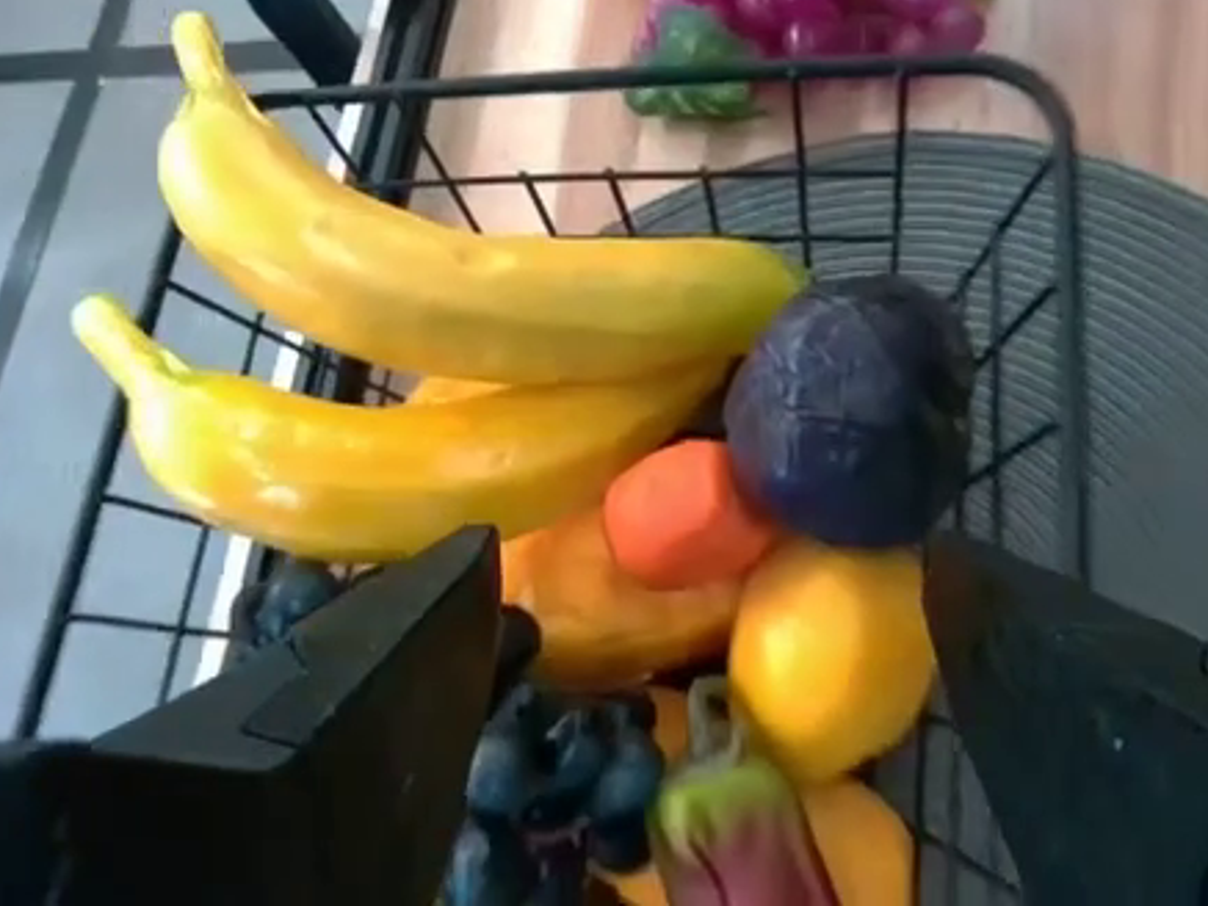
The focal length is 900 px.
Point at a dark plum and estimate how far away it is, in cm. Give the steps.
Location: (847, 421)
Opposite edges: (847, 280), (847, 545)
Span in the image = 545 - 280 = 265 px
Physical span: about 5.8 cm
Depth = focal length * physical span / span in the image = 900 * 5.8 / 265 = 19.7 cm
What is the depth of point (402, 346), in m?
0.219
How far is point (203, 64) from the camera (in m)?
0.224
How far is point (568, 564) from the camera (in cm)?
24.2
